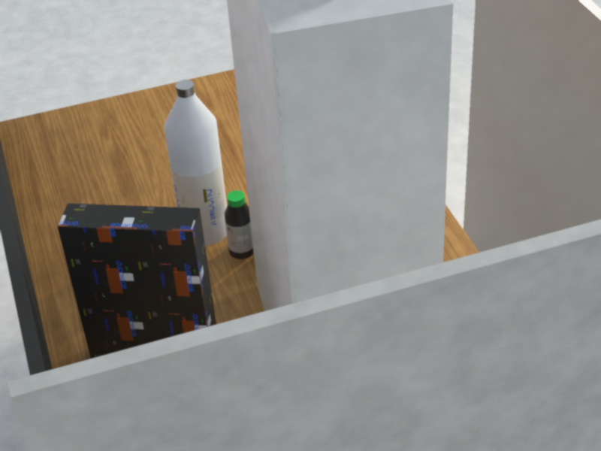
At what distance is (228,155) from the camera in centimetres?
220.7

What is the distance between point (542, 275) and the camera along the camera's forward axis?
114.3 cm

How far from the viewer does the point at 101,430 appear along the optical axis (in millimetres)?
1072

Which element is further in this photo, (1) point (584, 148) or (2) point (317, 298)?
(1) point (584, 148)

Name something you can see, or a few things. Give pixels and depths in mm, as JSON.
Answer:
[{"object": "box", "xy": [136, 273], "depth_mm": 1642}]

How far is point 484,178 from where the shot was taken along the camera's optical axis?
9.070ft

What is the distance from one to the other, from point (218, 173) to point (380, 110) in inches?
26.20

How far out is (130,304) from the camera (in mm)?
1687

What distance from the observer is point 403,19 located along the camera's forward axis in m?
1.24

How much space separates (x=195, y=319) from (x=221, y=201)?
0.34 m

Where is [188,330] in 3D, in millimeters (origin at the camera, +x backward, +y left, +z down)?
(-1708, 169, 159)

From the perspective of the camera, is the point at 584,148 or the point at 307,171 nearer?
the point at 307,171

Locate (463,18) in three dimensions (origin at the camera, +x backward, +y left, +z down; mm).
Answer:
(-3971, -573, -729)

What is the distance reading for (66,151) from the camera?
7.366 ft

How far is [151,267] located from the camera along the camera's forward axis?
1.63 metres

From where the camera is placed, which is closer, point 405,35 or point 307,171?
point 405,35

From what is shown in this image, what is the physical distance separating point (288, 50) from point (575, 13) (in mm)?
1067

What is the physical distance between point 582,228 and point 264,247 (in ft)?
2.10
